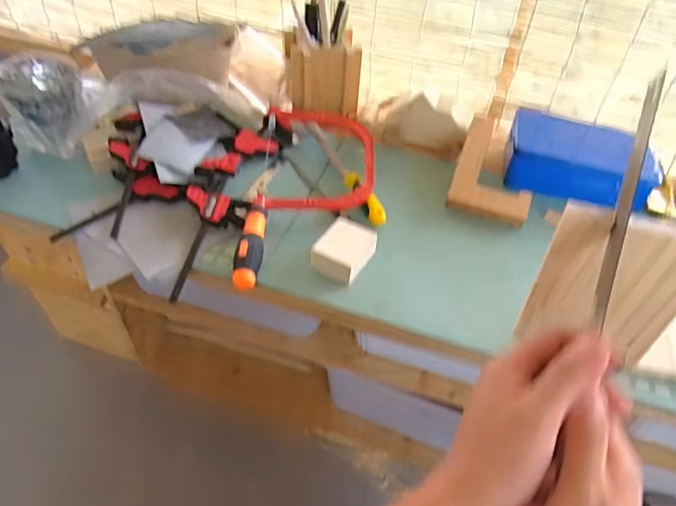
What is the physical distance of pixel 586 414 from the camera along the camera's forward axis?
28.2 cm

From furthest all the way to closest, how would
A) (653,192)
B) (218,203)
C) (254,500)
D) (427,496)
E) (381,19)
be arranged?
(254,500) → (381,19) → (653,192) → (218,203) → (427,496)

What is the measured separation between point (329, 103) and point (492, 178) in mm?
261

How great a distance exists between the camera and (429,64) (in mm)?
779

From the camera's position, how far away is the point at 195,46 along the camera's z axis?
706 mm

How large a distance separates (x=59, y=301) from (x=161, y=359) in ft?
0.734

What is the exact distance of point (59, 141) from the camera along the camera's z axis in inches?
26.85

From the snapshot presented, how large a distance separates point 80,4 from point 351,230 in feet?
2.292

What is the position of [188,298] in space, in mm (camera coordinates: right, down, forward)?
(-162, 49, 561)

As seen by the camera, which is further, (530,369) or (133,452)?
(133,452)

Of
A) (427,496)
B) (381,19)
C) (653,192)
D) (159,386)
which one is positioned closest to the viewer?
(427,496)

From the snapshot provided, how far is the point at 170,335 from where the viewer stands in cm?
106.6

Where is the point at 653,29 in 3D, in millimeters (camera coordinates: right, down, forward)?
(399, -282, 644)

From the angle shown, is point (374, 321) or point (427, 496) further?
point (374, 321)

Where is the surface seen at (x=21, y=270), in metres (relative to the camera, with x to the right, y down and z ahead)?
(-0.577, 0.033, 0.957)

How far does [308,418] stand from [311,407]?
0.022 metres

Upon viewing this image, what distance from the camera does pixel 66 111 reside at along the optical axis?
0.666 meters

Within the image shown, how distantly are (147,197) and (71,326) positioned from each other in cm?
56.1

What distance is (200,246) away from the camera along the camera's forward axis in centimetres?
59.0

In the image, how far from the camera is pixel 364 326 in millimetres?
542

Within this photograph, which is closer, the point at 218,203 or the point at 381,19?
the point at 218,203

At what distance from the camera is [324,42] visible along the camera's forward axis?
71.9 centimetres

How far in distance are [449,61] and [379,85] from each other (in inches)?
7.89
